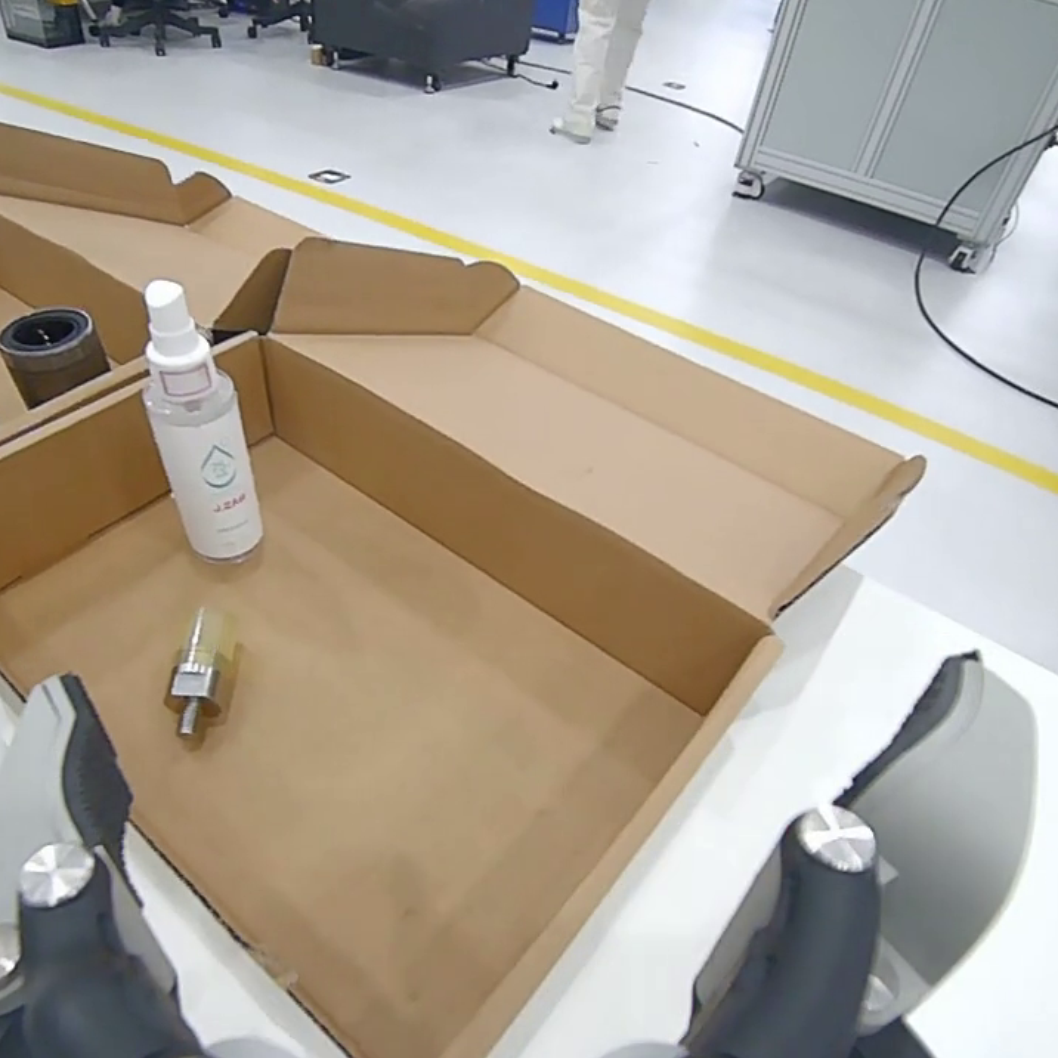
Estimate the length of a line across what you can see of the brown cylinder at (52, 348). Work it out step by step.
Actual size ≈ 5.1 cm
Endpoints: (8, 371), (93, 329)
Size in pixels = √((93 - 8)² + (371 - 329)²) = 95 px
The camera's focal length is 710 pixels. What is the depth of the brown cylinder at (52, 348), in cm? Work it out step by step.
Depth = focal length · actual size / size in pixels = 710 · 5.1 / 95 = 38.1 cm
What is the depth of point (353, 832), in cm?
29.3
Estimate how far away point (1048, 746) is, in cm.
35.3
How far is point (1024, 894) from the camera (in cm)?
30.1
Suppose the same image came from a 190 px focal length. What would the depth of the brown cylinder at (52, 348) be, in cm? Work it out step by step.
Depth = focal length · actual size / size in pixels = 190 · 5.1 / 95 = 10.2 cm
